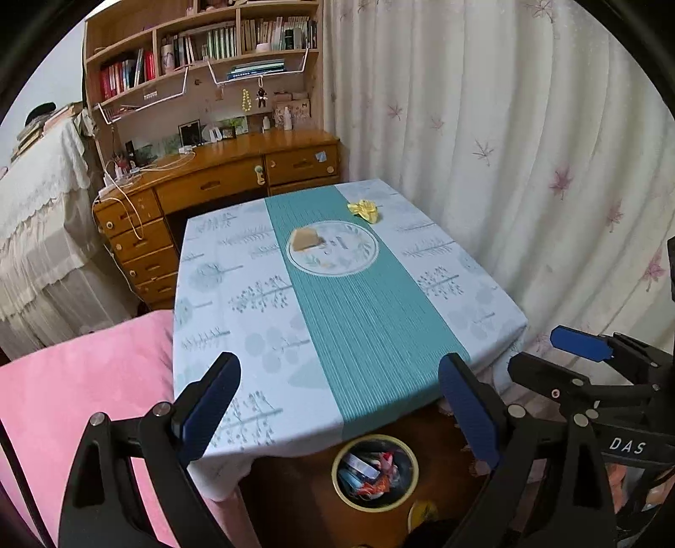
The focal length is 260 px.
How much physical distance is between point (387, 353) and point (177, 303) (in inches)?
16.23

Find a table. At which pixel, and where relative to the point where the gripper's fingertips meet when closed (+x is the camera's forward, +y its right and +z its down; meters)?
(236, 295), offset (0.343, -0.191, -0.016)

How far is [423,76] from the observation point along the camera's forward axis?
0.489 meters

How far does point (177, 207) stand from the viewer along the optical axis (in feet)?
3.087

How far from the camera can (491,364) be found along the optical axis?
1.796ft

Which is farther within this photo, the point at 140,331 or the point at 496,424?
the point at 140,331

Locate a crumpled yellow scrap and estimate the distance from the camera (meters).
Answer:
(364, 210), 0.631 meters

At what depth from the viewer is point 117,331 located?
53.3 centimetres

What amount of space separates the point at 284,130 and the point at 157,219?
31.20 inches

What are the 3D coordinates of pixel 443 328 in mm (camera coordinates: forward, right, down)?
(424, 186, 74)

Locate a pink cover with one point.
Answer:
(76, 388)

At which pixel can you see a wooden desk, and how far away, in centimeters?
[220,177], 94.4 centimeters

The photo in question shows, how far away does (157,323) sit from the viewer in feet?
1.814

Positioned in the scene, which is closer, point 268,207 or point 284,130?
point 268,207

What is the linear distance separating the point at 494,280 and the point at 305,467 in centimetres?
85.7

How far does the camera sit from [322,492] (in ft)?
2.302

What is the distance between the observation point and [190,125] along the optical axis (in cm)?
103.9

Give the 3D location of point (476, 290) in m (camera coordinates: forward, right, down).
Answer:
(0.487, 0.292, 0.010)

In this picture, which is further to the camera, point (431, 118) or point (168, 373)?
point (431, 118)

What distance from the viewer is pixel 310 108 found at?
1.205m

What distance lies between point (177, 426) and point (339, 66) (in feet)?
4.107
